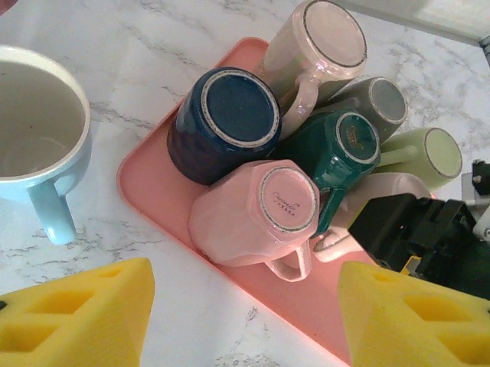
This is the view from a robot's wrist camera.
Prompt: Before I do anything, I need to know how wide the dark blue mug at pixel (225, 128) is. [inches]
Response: Roughly 3.1 in.

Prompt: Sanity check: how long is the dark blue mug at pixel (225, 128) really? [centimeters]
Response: Roughly 11.3 cm.

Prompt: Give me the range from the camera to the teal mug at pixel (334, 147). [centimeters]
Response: Roughly 24.3 cm.

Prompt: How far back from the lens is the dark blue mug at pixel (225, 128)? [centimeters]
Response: Roughly 23.4 cm.

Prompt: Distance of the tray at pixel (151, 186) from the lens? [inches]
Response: Roughly 11.2 in.

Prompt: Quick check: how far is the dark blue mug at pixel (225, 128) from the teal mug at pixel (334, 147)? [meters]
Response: Roughly 0.089 m.

